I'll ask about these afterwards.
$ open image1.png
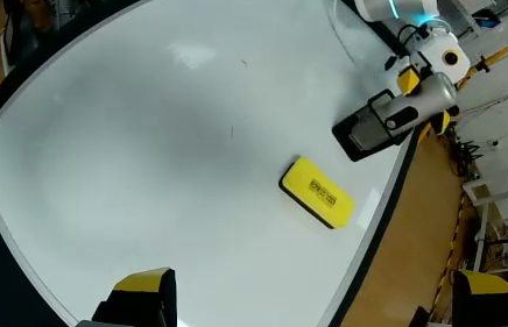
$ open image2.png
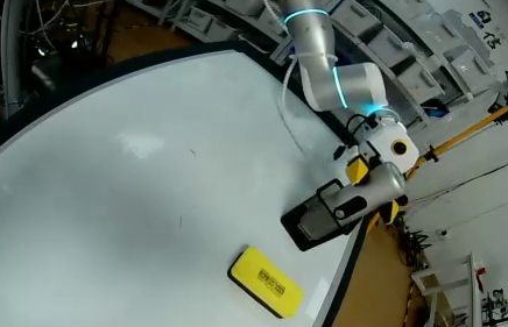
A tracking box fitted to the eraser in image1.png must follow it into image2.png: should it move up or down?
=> Down
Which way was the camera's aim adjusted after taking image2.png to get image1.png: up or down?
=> Down
